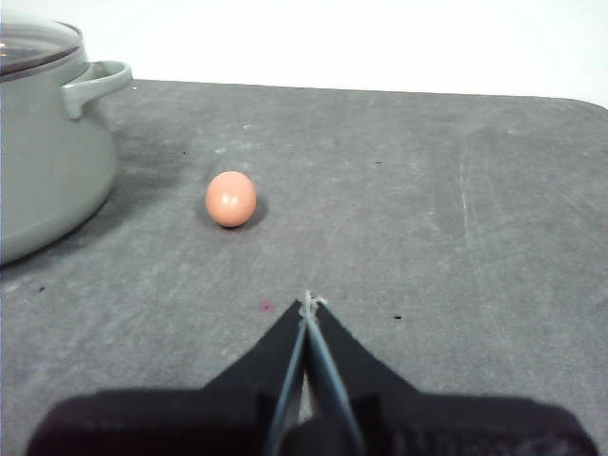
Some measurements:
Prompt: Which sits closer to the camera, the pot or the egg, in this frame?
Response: the pot

